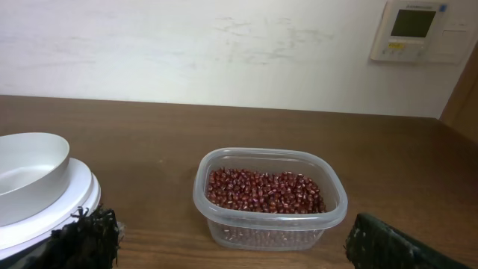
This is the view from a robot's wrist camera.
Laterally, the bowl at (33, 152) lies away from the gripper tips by 25.6cm left.
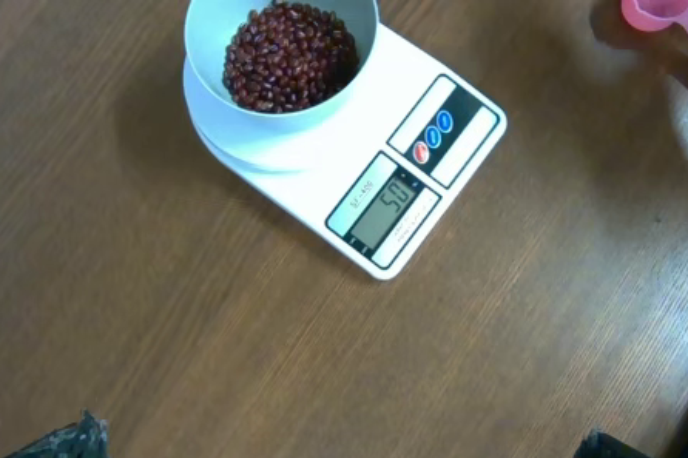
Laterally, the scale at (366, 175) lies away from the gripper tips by 1.3cm right.
